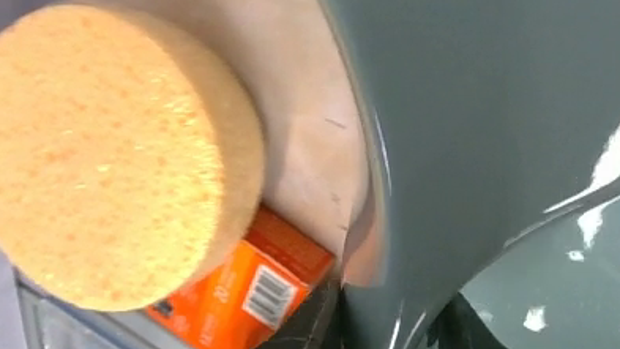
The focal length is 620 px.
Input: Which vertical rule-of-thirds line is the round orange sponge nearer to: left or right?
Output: Left
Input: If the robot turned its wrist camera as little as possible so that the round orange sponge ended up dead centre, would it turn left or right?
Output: Left
